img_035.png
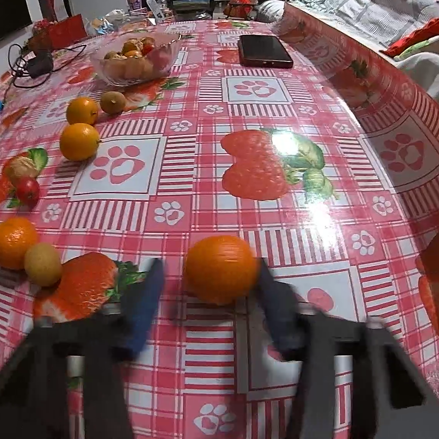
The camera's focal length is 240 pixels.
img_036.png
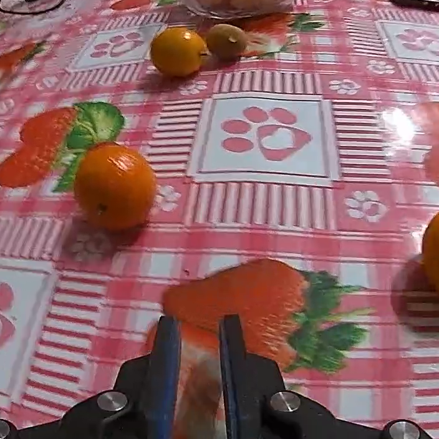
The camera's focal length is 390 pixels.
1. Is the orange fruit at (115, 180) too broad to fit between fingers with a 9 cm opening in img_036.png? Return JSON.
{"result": false}
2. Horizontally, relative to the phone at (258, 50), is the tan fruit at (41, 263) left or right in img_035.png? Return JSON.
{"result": "left"}
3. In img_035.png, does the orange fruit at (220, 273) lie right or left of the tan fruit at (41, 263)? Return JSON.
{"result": "right"}
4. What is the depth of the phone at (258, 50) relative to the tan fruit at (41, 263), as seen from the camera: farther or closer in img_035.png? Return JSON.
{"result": "farther"}
